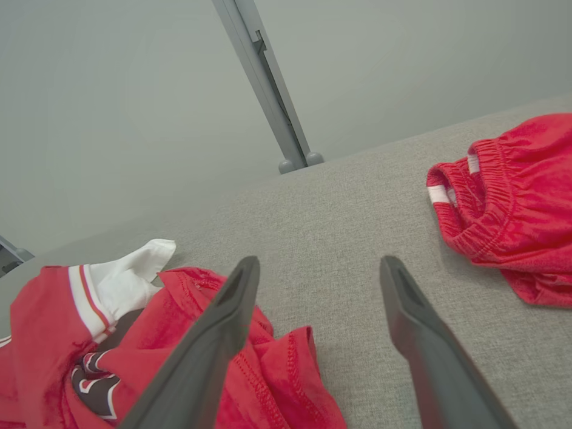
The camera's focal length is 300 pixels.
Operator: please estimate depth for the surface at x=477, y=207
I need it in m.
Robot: 0.185m
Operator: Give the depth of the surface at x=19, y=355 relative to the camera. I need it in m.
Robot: 0.229m
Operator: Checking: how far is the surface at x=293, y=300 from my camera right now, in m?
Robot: 0.218m
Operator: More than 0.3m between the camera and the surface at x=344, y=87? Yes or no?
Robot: Yes
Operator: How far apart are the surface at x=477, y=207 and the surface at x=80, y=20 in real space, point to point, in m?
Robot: 0.739m
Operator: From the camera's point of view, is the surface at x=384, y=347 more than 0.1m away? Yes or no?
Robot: Yes
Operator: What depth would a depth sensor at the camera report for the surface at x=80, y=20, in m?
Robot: 0.596m
